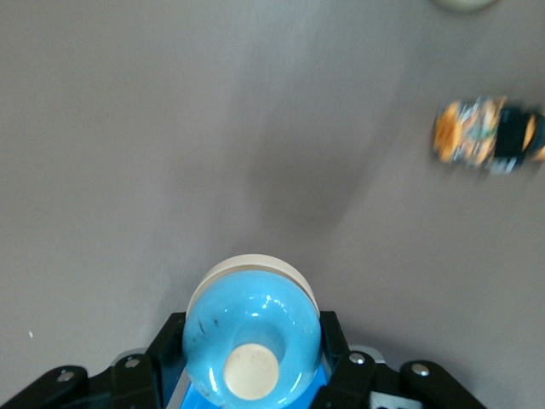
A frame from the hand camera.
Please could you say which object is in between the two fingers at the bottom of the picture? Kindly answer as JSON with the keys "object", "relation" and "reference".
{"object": "glossy rounded blue object", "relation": "in between", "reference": "gripper fingers"}
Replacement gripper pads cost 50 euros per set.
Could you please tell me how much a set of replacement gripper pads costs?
A set of replacement gripper pads costs 50 euros.
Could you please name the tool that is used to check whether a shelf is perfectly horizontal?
A spirit level
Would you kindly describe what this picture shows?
A black gripper at the bottom of the view is around a glossy blue rounded object with a cream rim and a cream circle, above a plain grey surface with a blurry orange and black item to the right.
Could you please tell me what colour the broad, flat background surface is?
Grey
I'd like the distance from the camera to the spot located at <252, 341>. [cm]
~11.7 cm
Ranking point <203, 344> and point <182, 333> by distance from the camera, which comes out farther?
point <182, 333>
